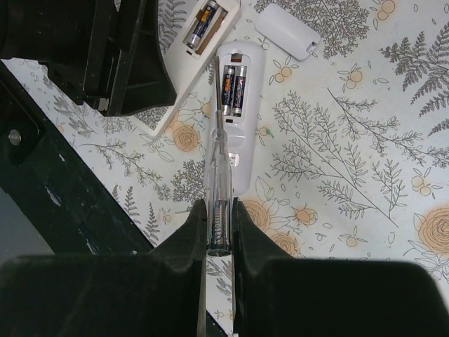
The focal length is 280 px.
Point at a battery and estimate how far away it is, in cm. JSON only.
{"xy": [229, 70], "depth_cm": 25.0}
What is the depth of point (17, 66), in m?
0.34
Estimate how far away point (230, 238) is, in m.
0.12
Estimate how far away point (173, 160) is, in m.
0.30
